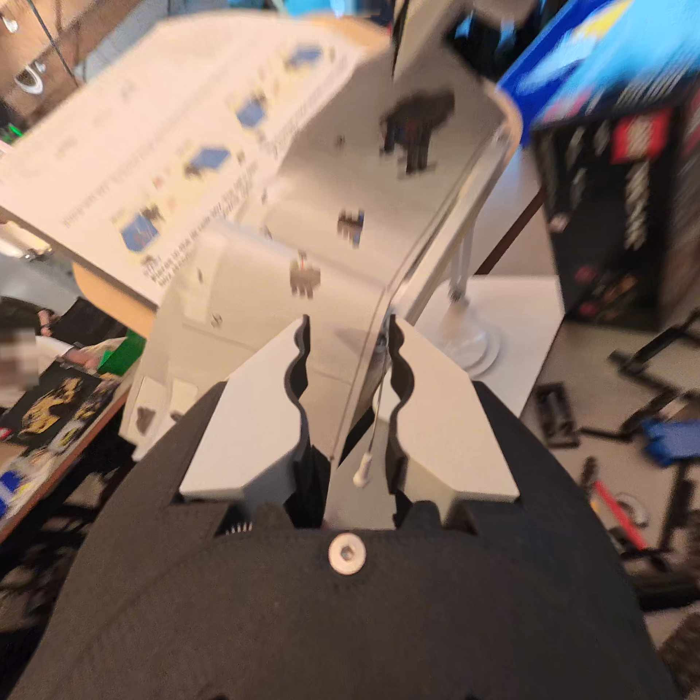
**Can you tell me which is farther away, the point at <649, 402> or the point at <682, 94>?**
the point at <649, 402>

**Quick one: the point at <516, 248> nearer the lens than the point at <630, 330>? (Y/N)**
N

**Which is the closer of the two, the point at <73, 317> or the point at <493, 247>?**
the point at <493, 247>

